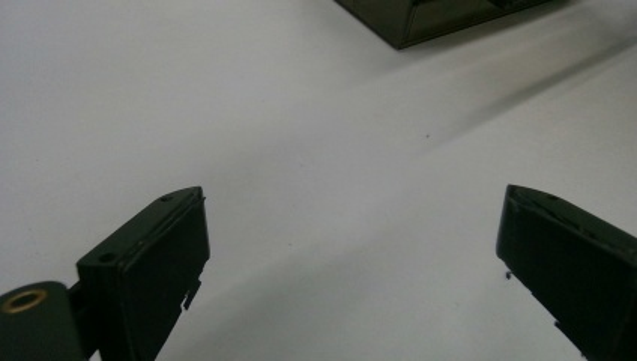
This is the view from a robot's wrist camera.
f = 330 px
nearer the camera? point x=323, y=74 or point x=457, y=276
That's point x=457, y=276.
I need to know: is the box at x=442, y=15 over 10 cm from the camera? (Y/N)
Y
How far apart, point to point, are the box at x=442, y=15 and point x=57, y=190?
26.2 cm or so.
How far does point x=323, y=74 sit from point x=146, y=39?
approx 12.8 cm
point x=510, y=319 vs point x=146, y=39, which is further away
The more distant is point x=146, y=39.
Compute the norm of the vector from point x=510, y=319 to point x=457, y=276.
About 2.4 cm, straight-line.
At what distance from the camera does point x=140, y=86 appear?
Close to 19.7 cm.
